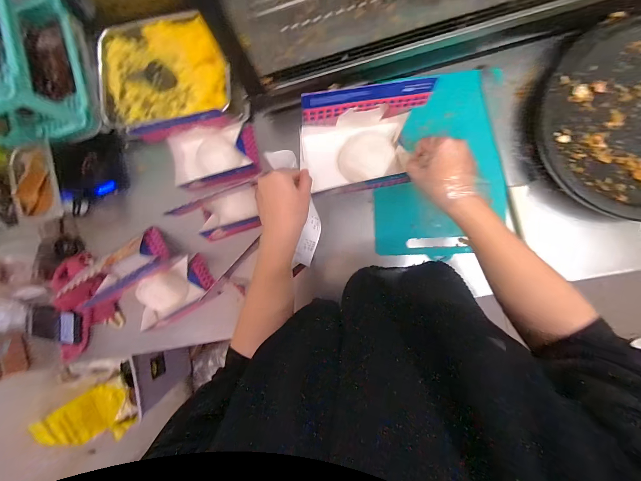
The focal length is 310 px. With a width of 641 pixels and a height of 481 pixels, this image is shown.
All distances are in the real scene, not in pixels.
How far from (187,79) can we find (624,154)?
2.825ft

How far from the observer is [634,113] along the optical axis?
534mm

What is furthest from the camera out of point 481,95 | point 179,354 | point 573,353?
point 179,354

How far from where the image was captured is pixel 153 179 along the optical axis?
0.81 meters

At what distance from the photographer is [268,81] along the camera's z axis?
1.723 feet

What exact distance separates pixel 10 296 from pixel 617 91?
1.30m

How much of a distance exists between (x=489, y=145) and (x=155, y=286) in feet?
2.41

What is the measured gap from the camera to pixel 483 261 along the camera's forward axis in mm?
399

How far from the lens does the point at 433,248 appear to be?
24.24 inches

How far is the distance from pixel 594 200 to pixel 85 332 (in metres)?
1.08

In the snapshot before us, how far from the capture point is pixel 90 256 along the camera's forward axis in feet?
2.46

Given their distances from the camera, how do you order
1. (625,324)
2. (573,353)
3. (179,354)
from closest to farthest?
1. (573,353)
2. (179,354)
3. (625,324)

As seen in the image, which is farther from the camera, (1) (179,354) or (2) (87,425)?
(1) (179,354)

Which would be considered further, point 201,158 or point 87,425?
point 87,425

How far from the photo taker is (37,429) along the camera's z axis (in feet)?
2.51

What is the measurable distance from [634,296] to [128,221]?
88.71 inches

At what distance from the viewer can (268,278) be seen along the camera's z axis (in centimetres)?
43.5

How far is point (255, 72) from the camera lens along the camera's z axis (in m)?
0.50

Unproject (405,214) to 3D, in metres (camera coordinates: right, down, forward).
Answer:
(0.171, -0.052, 0.617)

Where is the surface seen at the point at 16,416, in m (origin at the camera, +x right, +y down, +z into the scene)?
(-0.753, 0.436, 0.750)

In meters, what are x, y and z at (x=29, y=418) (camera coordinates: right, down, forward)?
(-0.731, 0.447, 0.761)

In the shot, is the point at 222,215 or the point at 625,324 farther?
the point at 625,324

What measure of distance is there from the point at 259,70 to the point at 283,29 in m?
0.10
